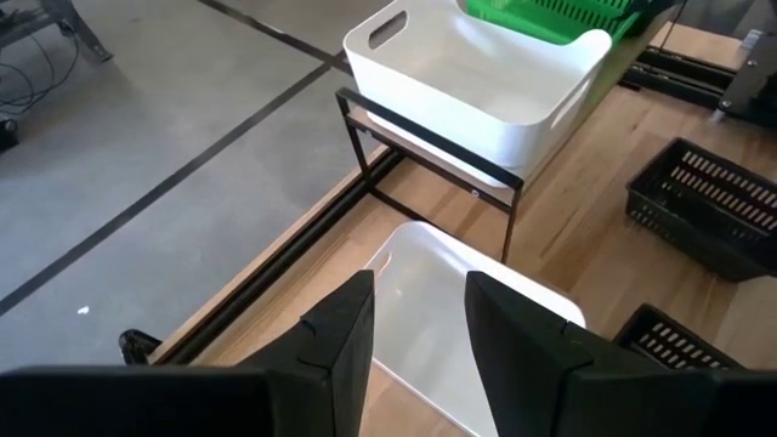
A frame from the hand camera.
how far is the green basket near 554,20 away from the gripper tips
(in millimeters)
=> 371 mm
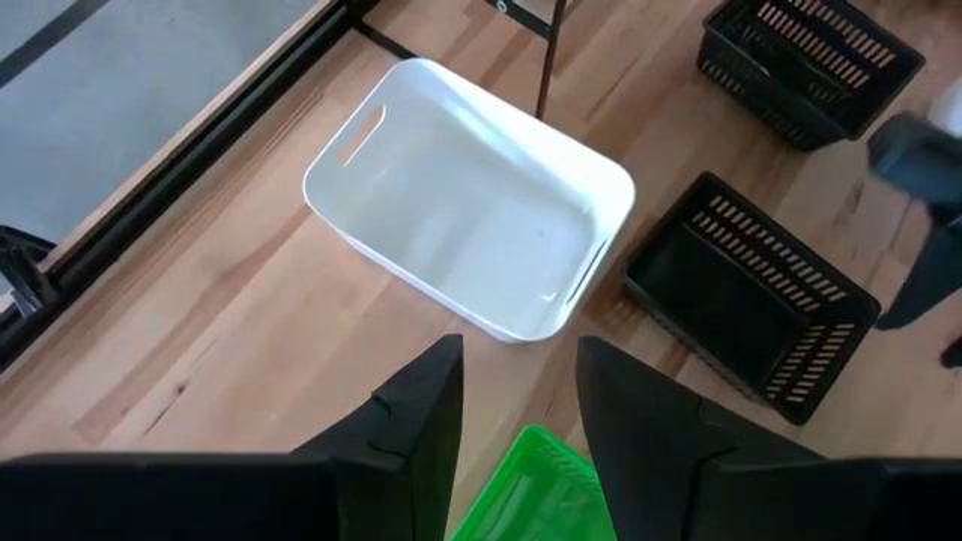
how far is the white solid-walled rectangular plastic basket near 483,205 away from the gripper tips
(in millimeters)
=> 308 mm
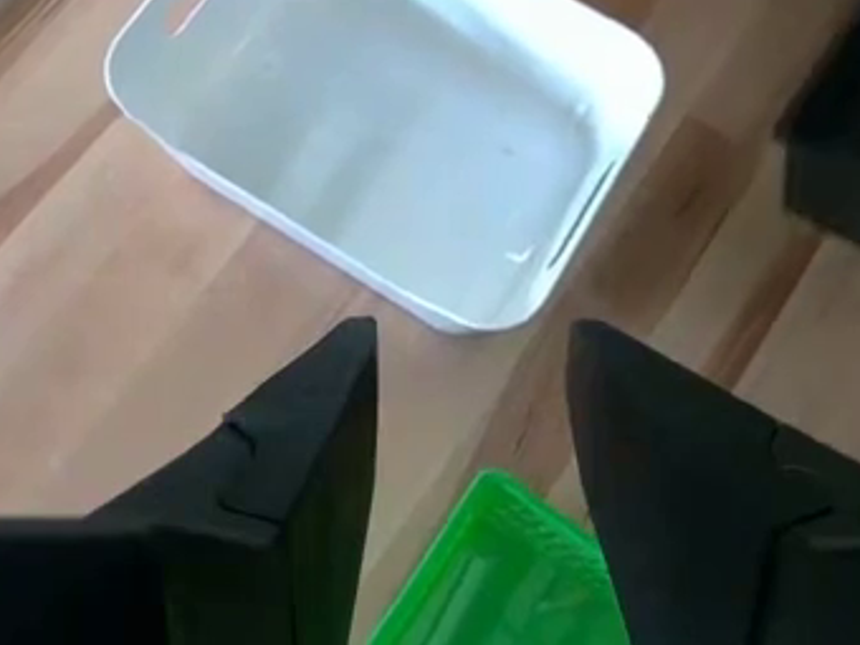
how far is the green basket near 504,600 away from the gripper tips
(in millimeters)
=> 279 mm
